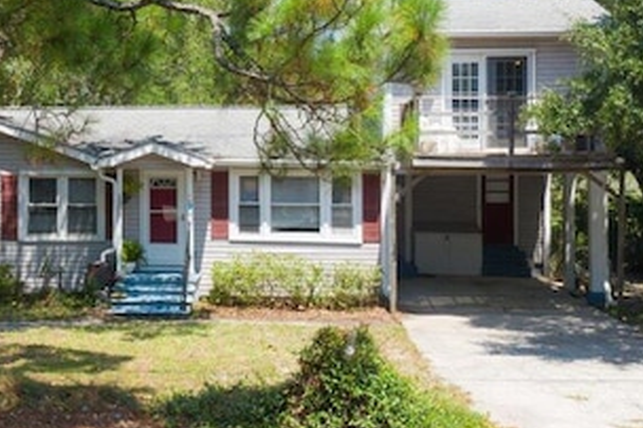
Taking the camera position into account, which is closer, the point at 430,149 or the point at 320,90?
the point at 320,90

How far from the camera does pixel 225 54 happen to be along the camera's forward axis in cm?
840

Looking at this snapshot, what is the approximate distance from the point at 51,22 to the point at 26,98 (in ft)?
15.7

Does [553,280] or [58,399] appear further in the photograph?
[553,280]

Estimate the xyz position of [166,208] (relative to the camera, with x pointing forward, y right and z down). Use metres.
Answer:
(19.71, -3.10, -0.10)

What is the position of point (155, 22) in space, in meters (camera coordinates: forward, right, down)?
(9.11, -1.54, -1.79)

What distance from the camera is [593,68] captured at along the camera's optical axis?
1612 cm

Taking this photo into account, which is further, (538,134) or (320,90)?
(538,134)

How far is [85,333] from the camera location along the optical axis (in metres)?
15.4

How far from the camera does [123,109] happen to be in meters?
23.7

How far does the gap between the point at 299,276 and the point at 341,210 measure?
156 centimetres

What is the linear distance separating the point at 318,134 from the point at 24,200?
12102 millimetres

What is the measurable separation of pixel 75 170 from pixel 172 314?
3.96m

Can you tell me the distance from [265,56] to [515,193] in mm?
17040

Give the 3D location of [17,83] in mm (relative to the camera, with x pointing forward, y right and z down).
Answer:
(9512, -2988, -1278)

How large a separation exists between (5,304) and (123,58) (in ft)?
38.1

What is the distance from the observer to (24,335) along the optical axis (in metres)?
14.8

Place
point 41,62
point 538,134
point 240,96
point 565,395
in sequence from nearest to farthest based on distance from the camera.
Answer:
point 41,62, point 240,96, point 565,395, point 538,134

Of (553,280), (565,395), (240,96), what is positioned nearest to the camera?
(240,96)

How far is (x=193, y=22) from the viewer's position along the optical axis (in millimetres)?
9343

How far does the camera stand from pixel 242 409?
921cm

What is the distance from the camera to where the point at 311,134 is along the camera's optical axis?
9.25 m

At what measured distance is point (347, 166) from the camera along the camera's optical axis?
9427 millimetres
